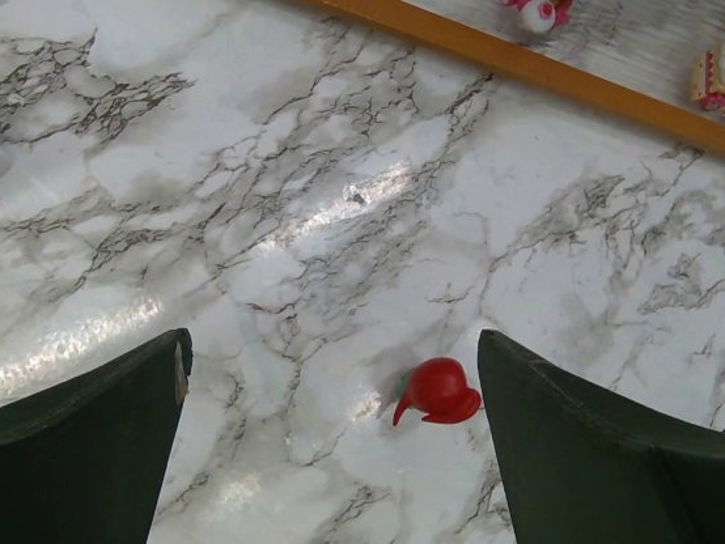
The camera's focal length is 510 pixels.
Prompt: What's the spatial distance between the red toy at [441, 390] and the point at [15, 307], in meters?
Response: The vector from the red toy at [441, 390] to the point at [15, 307] has a length of 0.227 m.

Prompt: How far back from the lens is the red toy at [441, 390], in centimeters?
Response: In this image, the depth of the red toy at [441, 390] is roughly 27.4 cm.

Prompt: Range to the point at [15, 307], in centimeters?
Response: The point at [15, 307] appears at a camera distance of 25.9 cm.

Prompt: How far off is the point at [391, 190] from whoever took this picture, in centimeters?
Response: Seen from the camera, the point at [391, 190] lies at a depth of 32.8 cm.

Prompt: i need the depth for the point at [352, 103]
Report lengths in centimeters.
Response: Looking through the camera, the point at [352, 103] is about 32.5 cm away.

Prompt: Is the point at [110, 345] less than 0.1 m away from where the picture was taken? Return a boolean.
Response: false

